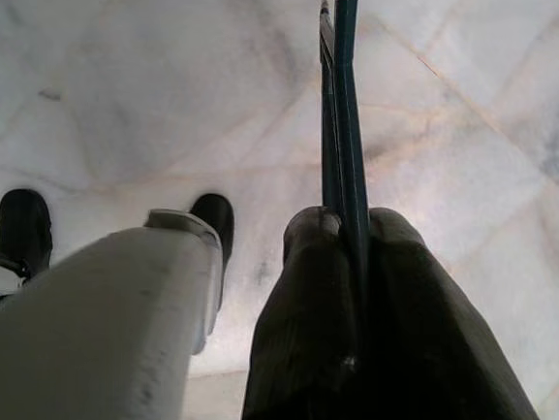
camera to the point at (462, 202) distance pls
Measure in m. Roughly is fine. 0.64 m
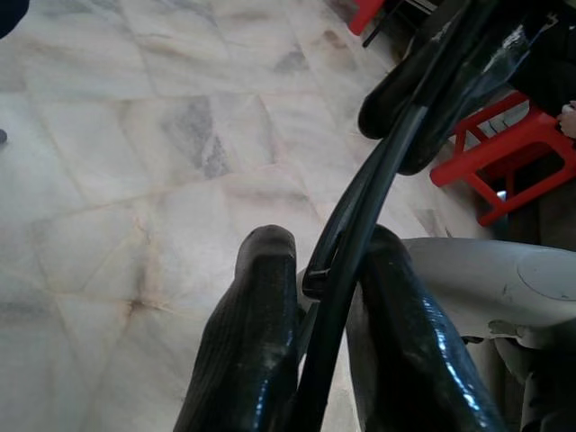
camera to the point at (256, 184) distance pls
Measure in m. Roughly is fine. 0.95 m
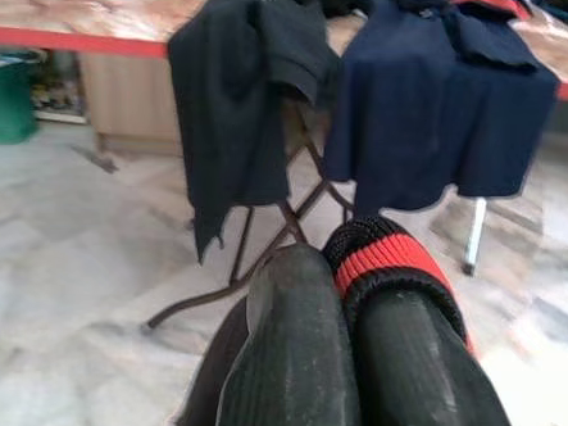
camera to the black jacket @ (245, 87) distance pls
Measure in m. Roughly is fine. 0.54 m
